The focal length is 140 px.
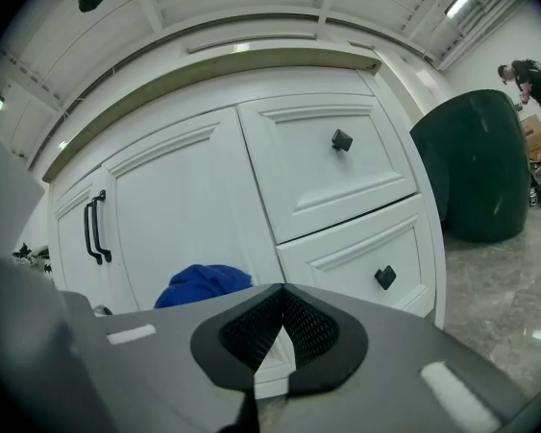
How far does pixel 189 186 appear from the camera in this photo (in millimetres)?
187

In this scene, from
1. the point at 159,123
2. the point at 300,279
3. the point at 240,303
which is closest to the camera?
the point at 240,303

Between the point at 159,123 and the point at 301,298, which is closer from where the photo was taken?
the point at 301,298

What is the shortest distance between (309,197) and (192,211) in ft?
0.517

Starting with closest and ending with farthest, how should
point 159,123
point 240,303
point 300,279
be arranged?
point 240,303 < point 300,279 < point 159,123

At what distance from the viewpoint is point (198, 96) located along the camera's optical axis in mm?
197

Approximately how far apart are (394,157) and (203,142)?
325 mm

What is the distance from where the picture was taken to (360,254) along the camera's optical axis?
0.179 m

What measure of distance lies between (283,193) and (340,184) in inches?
3.37

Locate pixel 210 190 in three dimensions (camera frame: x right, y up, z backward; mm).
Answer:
(-80, 34, -187)

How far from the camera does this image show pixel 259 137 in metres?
0.189

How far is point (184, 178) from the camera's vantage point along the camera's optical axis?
188mm

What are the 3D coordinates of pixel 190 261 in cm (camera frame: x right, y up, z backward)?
(-10.6, -6.0, -17.8)

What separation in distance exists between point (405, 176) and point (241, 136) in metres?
0.288

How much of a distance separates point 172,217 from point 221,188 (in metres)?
0.080

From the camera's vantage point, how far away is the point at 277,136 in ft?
0.630

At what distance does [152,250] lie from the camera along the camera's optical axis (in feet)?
0.583

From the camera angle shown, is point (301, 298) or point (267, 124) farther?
point (267, 124)

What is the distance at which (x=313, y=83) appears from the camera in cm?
20.7

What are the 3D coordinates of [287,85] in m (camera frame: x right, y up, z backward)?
(0.027, 0.233, -0.204)

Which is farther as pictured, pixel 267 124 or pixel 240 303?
pixel 267 124

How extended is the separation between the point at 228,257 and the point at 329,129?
244mm

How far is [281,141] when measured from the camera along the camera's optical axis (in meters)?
0.192
